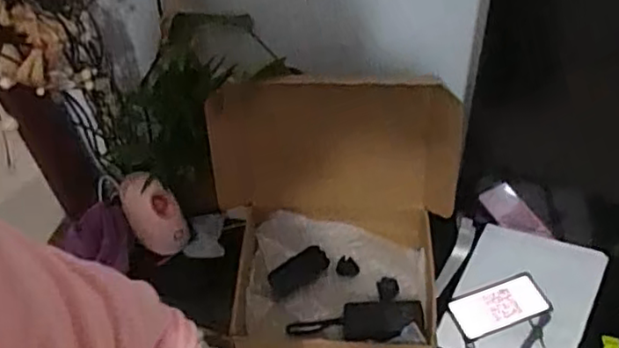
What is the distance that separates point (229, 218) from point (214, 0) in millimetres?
399

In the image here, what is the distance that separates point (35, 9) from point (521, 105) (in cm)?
83.6

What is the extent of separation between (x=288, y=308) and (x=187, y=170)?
0.992ft

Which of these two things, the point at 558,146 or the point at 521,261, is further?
the point at 558,146

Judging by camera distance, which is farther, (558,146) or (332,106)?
(558,146)

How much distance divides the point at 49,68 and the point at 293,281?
0.536m

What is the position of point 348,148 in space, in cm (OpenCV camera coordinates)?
(6.6, -4.4, 108.1)

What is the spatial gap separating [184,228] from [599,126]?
790 mm

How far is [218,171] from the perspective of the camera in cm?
114.6

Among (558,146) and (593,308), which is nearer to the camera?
(593,308)

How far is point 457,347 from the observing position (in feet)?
3.426

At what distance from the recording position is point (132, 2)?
1192 millimetres

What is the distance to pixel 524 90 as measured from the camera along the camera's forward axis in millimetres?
1177

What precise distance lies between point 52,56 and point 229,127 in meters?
0.289

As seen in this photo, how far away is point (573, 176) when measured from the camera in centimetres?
123.5

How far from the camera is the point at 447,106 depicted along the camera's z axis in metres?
0.999

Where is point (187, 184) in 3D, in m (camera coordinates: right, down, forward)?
(-0.222, 0.020, 1.172)

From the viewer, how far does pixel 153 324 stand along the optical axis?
36.2cm

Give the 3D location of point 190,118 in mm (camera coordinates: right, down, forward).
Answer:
(-198, -93, 1067)

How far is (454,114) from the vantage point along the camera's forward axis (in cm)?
101.1

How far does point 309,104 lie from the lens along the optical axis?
1010 mm
